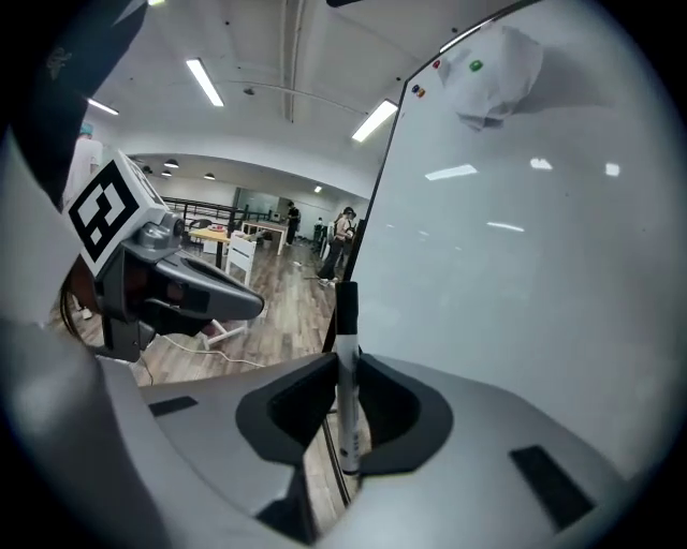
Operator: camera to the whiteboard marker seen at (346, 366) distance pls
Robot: 0.11 metres
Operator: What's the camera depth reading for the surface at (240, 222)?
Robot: 3.75 metres
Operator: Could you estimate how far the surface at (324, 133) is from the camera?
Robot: 2.85 metres
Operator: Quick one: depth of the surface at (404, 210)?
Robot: 0.32 metres
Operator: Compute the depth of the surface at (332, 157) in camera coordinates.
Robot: 3.17 metres
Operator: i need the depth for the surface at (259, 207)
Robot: 4.23 metres
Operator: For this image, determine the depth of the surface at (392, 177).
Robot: 0.38 metres
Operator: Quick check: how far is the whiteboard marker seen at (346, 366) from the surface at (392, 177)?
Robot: 0.44 metres
